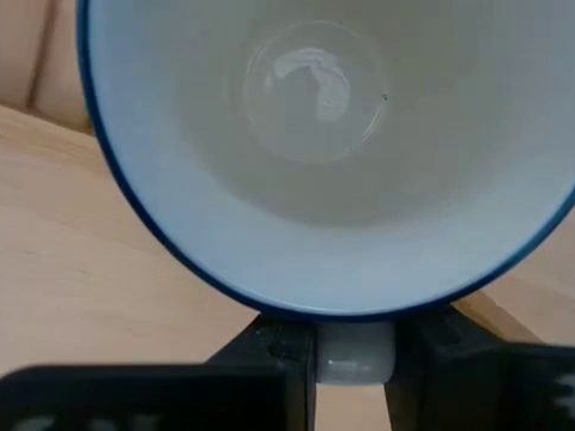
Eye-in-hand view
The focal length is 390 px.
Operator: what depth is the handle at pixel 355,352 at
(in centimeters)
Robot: 8.1
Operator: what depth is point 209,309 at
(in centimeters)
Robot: 21.1
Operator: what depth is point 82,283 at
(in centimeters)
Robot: 20.8
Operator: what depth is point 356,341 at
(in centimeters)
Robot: 8.1
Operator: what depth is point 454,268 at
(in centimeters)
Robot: 7.6
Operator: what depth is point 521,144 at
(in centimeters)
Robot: 7.8
